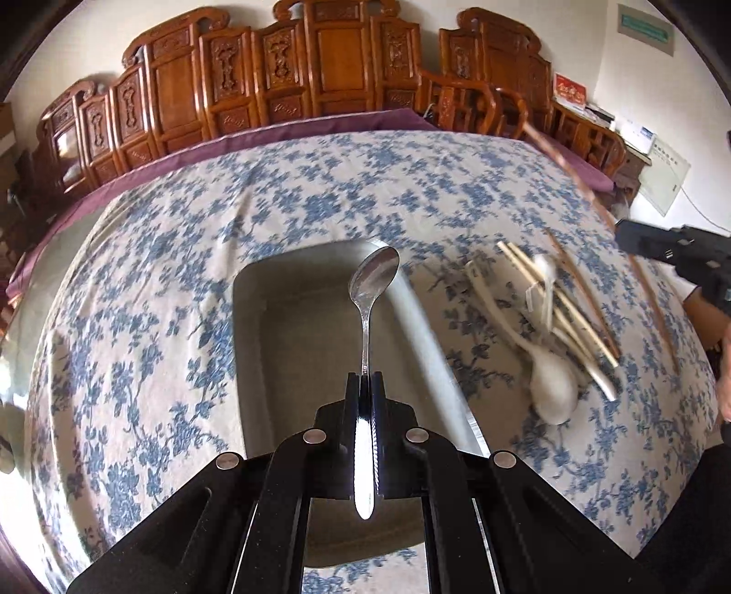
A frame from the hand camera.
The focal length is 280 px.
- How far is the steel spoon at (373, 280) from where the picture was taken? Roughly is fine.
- About 15cm
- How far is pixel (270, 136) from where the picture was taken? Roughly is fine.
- About 81cm
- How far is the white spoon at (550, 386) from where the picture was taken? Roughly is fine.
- About 18cm
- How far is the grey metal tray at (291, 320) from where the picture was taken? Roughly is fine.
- About 23cm
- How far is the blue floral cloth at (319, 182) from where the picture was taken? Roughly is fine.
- About 38cm
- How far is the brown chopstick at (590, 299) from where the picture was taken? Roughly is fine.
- About 26cm
